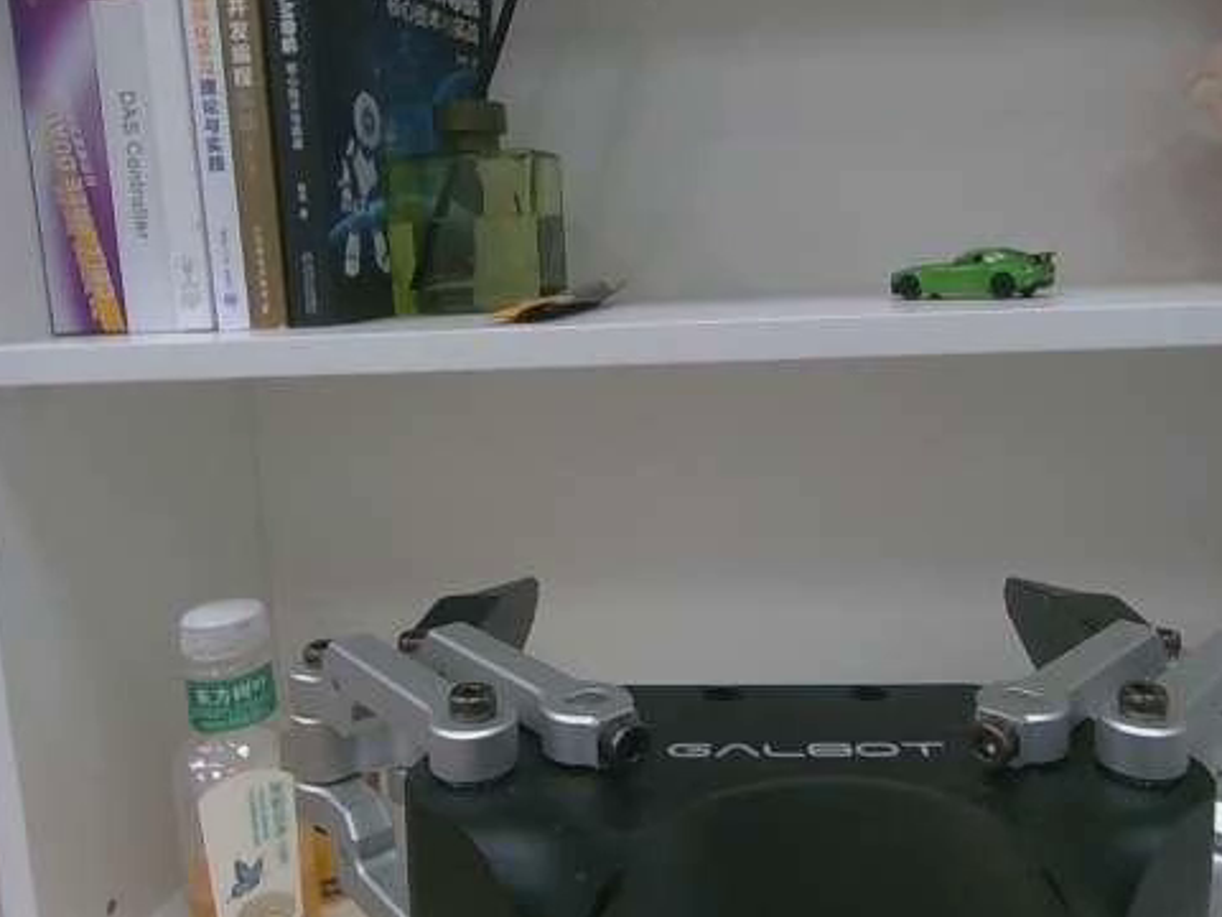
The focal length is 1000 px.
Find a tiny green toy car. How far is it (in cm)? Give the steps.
Location: (986, 271)
Edges: (894, 275), (1052, 271)
Span in the image = √((1052 − 894)² + (275 − 271)²) = 158 px
True span ≈ 7.6 cm
Distance from the camera = focal length × true span ÷ span in the image = 1000 × 7.6 ÷ 158 = 48.1 cm
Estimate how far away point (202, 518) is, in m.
0.644
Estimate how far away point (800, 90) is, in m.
0.645
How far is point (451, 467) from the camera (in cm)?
69.8
